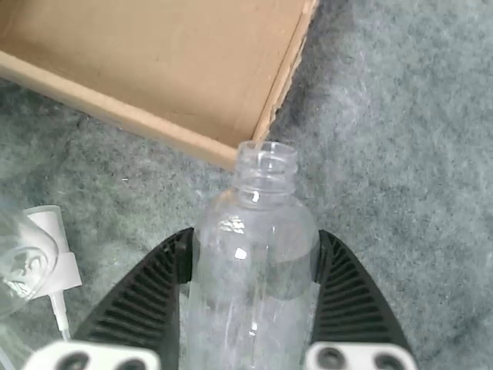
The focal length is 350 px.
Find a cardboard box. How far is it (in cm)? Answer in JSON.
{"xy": [154, 62], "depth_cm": 18.4}
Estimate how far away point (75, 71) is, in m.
0.18
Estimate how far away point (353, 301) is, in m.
0.10
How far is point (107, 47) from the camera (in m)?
0.18
